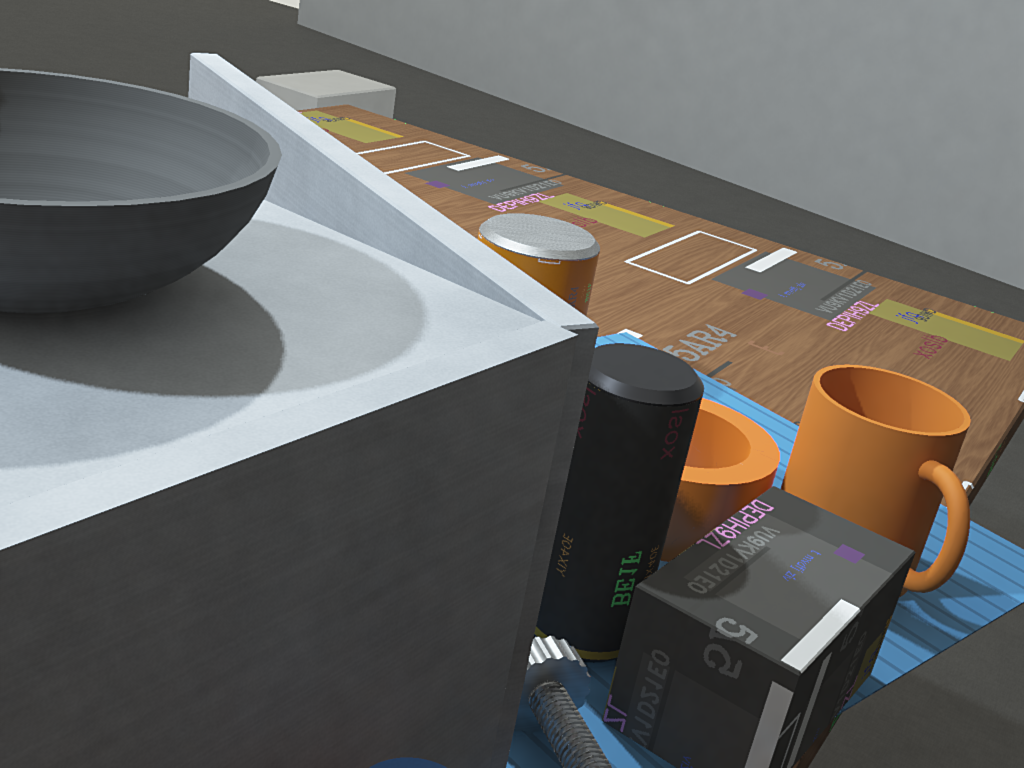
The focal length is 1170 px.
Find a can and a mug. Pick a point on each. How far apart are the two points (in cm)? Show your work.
Can: pixel (618, 494), depth ≈ 47.2 cm
Mug: pixel (884, 461), depth ≈ 56.1 cm
Offset in the image plane ≈ 13.6 cm
Depth offset = 56.1 - 47.2 = 8.9 cm
Straight-line distance = √(offset in the image plane² + depth offset²) = √(13.6² + 8.9²) = 16.3 cm
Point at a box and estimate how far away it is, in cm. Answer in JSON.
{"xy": [755, 636], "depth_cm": 43.2}
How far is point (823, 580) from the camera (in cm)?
47.5
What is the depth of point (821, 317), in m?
0.992
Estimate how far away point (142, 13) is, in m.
5.298
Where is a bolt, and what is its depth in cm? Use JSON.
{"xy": [558, 703], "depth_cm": 44.5}
